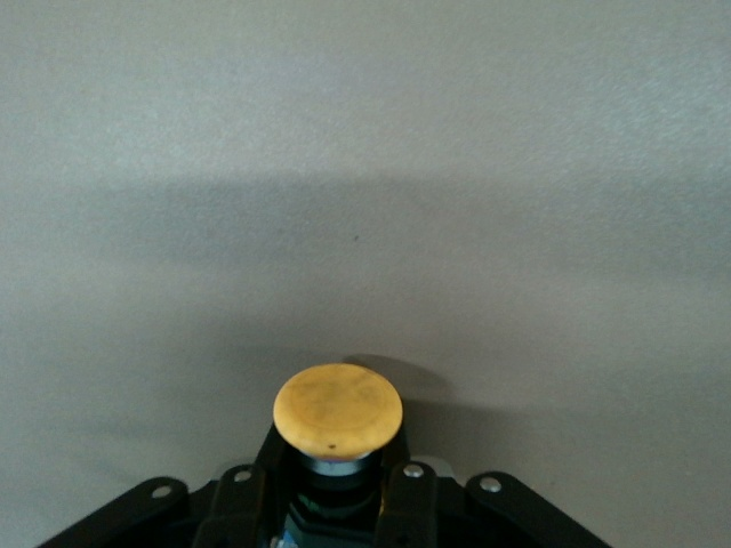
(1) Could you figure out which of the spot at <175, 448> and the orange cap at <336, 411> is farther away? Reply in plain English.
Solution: The spot at <175, 448>.
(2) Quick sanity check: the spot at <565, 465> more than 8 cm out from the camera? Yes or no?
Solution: yes
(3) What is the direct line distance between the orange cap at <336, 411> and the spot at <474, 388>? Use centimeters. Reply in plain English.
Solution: Approximately 4.9 cm.
